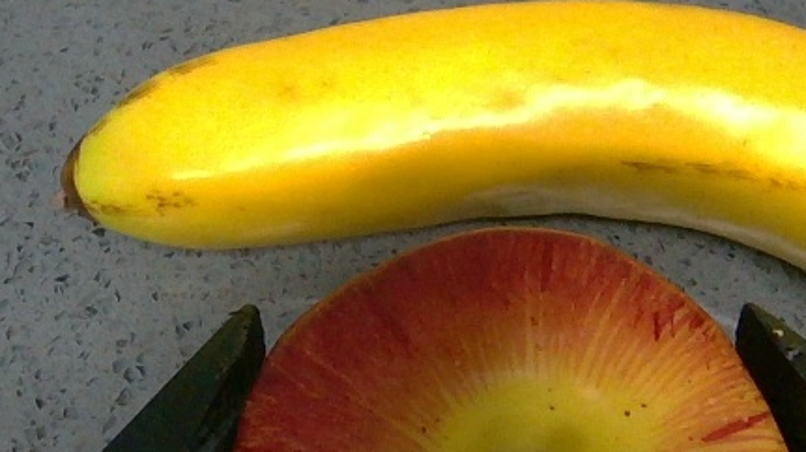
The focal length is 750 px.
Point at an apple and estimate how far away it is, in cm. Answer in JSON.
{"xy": [518, 441], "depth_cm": 7.1}
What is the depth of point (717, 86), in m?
0.128
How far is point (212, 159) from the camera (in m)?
0.128
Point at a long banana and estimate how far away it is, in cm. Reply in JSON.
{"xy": [569, 126], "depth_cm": 12.9}
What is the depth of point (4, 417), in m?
0.136
